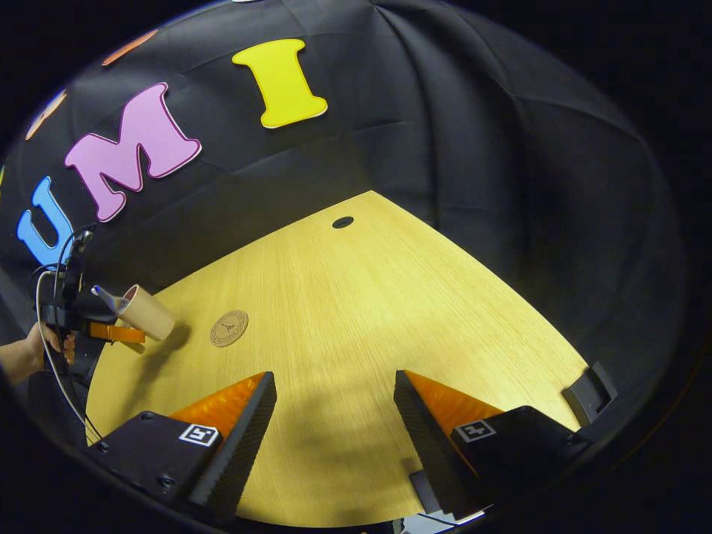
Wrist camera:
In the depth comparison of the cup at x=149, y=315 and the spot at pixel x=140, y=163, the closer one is the cup at x=149, y=315.
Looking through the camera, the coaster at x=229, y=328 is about 377 mm away.
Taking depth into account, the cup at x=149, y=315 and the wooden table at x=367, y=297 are 364 mm apart.
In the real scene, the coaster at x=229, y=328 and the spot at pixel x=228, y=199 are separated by 372 mm, point to point.
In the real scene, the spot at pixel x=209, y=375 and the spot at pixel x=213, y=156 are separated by 527 mm, point to point.
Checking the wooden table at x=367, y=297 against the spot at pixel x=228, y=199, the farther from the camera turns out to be the spot at pixel x=228, y=199.
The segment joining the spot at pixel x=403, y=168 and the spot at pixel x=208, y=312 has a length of 633 mm.
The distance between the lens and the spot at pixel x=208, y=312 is 439 mm.
